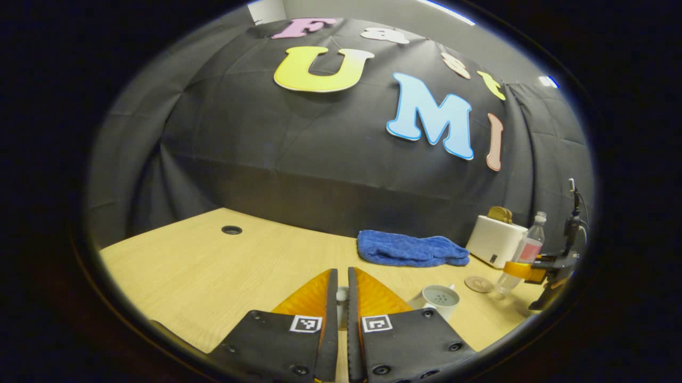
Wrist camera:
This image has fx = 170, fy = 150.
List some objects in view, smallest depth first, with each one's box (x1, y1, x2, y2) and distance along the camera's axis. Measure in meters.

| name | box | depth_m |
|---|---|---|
| blue towel | [358, 230, 469, 267] | 0.414 |
| blue letter M | [386, 73, 474, 160] | 0.500 |

